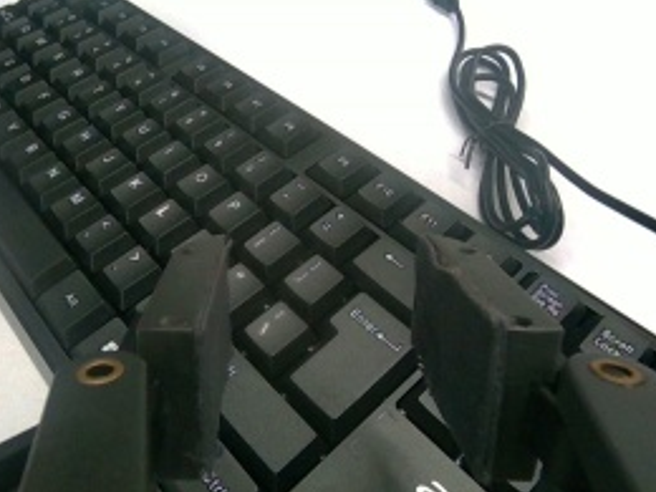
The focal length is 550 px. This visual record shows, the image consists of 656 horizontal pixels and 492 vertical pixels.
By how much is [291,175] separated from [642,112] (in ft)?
0.527

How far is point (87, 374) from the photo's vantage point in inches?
2.61

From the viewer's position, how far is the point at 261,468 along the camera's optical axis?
13.0 cm

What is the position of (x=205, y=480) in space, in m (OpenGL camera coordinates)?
(-0.029, -0.056, -0.127)

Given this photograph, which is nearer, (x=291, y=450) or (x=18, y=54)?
(x=291, y=450)

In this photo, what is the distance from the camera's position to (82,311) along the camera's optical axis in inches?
6.16

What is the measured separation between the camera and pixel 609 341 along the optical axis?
149 millimetres

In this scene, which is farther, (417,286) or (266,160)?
(266,160)

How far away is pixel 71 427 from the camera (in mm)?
57

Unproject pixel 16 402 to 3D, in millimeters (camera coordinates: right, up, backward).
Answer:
(-95, -48, -158)

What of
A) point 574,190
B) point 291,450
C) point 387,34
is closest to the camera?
point 291,450

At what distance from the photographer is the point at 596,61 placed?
0.273 m

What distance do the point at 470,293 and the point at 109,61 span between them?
0.213 metres

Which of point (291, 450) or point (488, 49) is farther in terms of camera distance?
point (488, 49)

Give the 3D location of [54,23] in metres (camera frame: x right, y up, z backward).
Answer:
(-0.135, 0.110, -0.258)

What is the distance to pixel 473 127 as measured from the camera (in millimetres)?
233

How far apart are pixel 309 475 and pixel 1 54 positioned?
236 millimetres

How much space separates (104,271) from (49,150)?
0.070m

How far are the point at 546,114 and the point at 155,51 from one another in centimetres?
17.4

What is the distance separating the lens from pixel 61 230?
0.587ft

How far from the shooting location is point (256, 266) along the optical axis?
0.547 ft

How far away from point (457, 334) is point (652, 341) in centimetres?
9.3

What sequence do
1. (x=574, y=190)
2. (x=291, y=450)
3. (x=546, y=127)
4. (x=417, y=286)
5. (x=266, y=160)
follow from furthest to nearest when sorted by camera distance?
(x=546, y=127), (x=574, y=190), (x=266, y=160), (x=291, y=450), (x=417, y=286)
